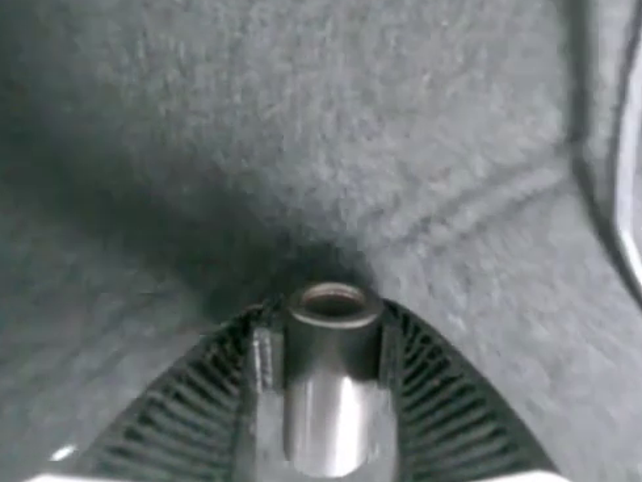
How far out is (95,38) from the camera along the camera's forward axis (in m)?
0.134

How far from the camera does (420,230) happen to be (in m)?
0.161

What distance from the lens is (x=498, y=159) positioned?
15.2 centimetres

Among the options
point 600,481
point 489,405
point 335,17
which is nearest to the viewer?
point 489,405

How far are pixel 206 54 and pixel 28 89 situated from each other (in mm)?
41

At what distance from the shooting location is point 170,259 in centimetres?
16.2

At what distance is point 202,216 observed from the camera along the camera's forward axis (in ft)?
0.520

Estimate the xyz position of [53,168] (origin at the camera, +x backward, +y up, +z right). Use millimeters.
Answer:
(-147, 18, -65)

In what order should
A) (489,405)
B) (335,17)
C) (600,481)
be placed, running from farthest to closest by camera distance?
(600,481) > (335,17) > (489,405)

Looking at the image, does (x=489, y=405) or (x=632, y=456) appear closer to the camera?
(x=489, y=405)

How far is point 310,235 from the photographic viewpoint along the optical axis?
0.529ft

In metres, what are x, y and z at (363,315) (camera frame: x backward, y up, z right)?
(-0.118, -0.015, 0.008)

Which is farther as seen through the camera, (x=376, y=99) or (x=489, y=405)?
(x=376, y=99)

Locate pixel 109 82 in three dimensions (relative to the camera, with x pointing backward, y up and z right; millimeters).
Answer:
(-139, 37, -49)

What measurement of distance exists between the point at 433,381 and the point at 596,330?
0.300 feet

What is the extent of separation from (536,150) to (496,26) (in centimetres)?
3.3

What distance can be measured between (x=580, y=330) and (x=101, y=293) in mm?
134

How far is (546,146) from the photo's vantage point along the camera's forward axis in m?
0.150

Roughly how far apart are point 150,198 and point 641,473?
0.559ft

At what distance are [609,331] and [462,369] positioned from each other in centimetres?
8.8

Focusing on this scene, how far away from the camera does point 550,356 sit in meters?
0.175

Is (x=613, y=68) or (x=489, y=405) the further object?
(x=613, y=68)

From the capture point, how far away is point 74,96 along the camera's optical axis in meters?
0.140
